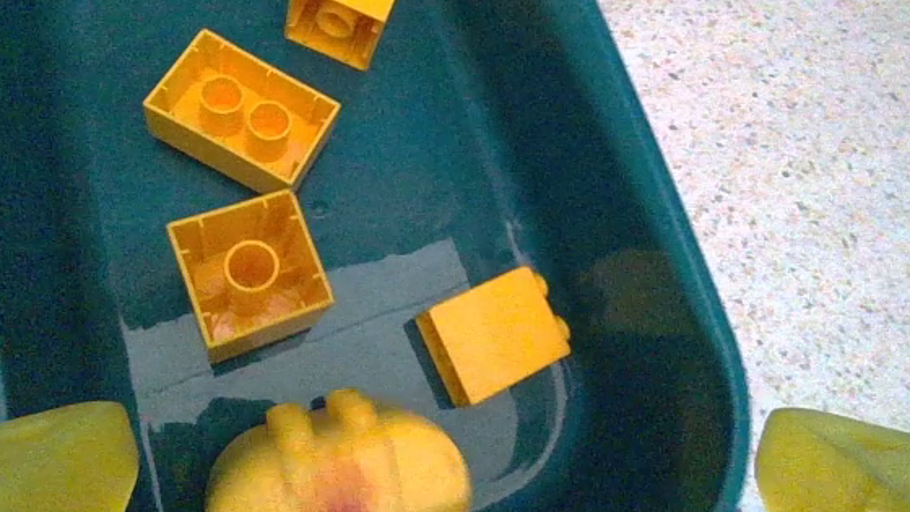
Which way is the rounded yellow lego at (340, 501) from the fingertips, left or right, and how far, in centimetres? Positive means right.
-2.5
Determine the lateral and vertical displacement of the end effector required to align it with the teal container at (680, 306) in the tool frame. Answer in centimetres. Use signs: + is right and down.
[+6.3, +2.8]
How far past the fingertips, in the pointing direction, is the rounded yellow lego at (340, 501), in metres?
0.034
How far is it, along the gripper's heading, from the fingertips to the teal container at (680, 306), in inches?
2.9
